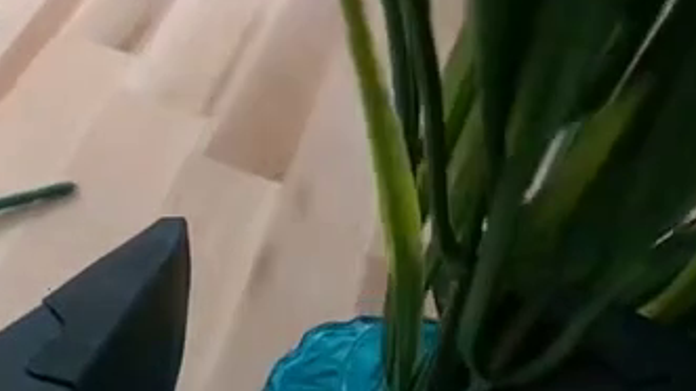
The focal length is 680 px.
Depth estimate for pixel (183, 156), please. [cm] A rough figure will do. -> ~30 centimeters
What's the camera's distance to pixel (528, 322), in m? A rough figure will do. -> ~0.08 meters
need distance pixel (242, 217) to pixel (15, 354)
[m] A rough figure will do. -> ~0.23 meters
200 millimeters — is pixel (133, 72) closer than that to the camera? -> no
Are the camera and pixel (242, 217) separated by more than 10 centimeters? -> yes
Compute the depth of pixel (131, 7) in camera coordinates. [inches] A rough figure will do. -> ~13 inches
